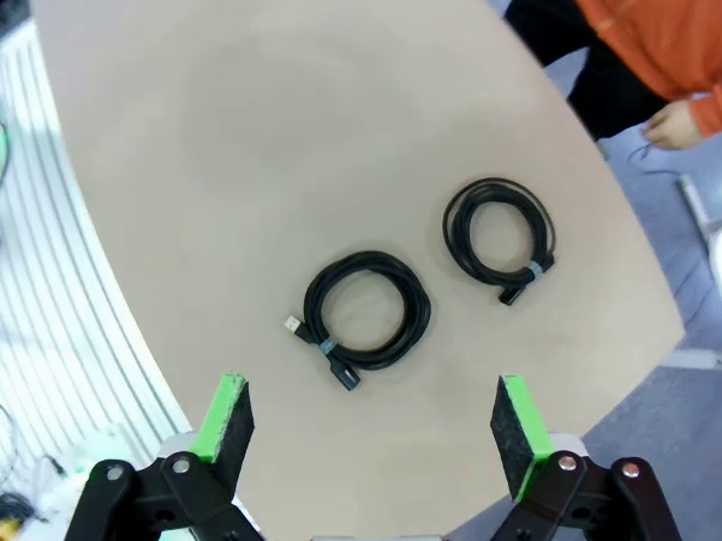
[request] The point at <16, 451> — depth (inches)?
[reply] ~19.9 inches
[request] Compared with the point at <691, 161>, is the point at <606, 353> closer to the camera? Yes or no?
[reply] Yes
[request] Between the point at <232, 514> and the point at <40, 457>, how much farther out is the latter (inches)?
[reply] ~17.2 inches
[request] At what distance from the camera does the point at <141, 188> appear (inches)?
[reply] ~17.5 inches
[request] i need the depth for the point at <688, 169>
Answer in inches.
[reply] ~62.3 inches
